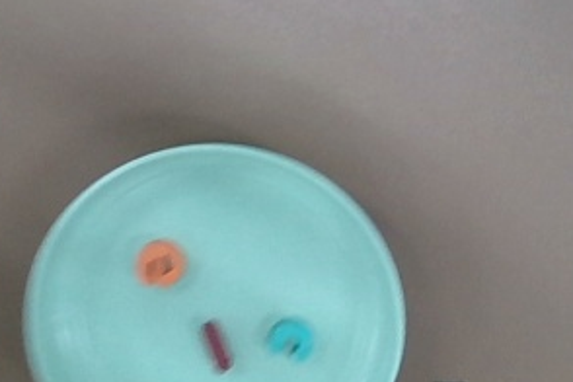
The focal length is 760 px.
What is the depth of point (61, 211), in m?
0.415
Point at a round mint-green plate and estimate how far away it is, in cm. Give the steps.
Pixel: (279, 246)
Edges: (24, 323), (404, 323)
Apparent span = 404 - 24 = 380 px
Physical span ≈ 19.9 cm
Depth = focal length · physical span / apparent span = 760 · 19.9 / 380 = 39.8 cm
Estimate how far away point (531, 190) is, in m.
0.406
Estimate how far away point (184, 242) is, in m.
0.408
